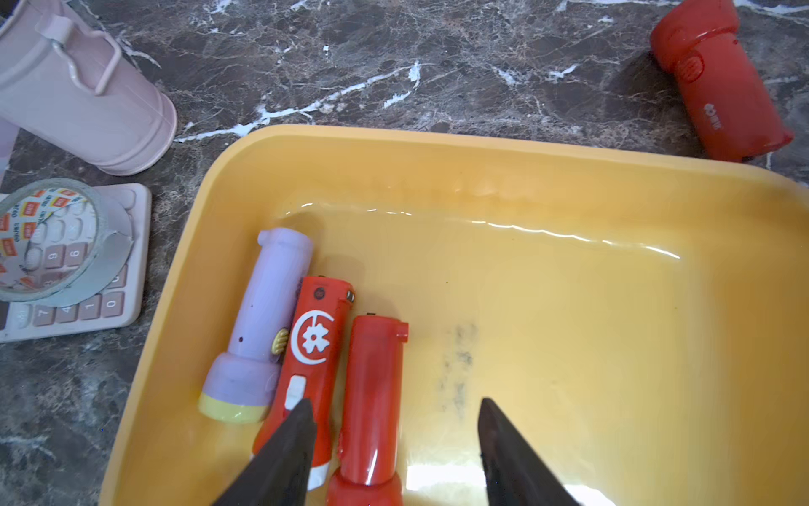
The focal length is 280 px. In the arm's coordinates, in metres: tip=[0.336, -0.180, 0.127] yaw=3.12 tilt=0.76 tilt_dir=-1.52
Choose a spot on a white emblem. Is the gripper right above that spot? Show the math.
White emblem: at (314, 341)
Where the gripper would land: (406, 374)
Offset right in the picture ≈ -0.058 m
Offset up in the picture ≈ 0.022 m
Picture right, in the arm's axes = (cos(yaw), sin(yaw)) = (cos(3.12), sin(3.12)) = (-1.000, 0.022)
Picture up, in the arm's axes = (-sin(yaw), cos(yaw)) = (-0.022, -1.000)
Move = offset right × picture right + offset up × picture up = -0.058 × (-1.000, 0.022) + 0.022 × (-0.022, -1.000) = (0.058, -0.023) m
New position = tip + move = (0.336, -0.180) + (0.058, -0.023) = (0.394, -0.203) m
Distance to move = √(0.058² + (-0.023)²) = 0.062 m
Lined up (within 0.02 m)? 0.062 ≥ 0.02, so no
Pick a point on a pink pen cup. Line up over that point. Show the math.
Pink pen cup: at (88, 100)
Where the gripper would land: (406, 374)
Offset right in the picture ≈ -0.235 m
Offset up in the picture ≈ 0.185 m
Picture right, in the arm's axes = (cos(yaw), sin(yaw)) = (cos(3.12), sin(3.12)) = (-1.000, 0.022)
Picture up, in the arm's axes = (-sin(yaw), cos(yaw)) = (-0.022, -1.000)
Move = offset right × picture right + offset up × picture up = -0.235 × (-1.000, 0.022) + 0.185 × (-0.022, -1.000) = (0.231, -0.190) m
New position = tip + move = (0.336, -0.180) + (0.231, -0.190) = (0.567, -0.370) m
Distance to move = √(0.231² + (-0.190)²) = 0.299 m
Already lined up (within 0.02 m)? 0.299 ≥ 0.02, so no
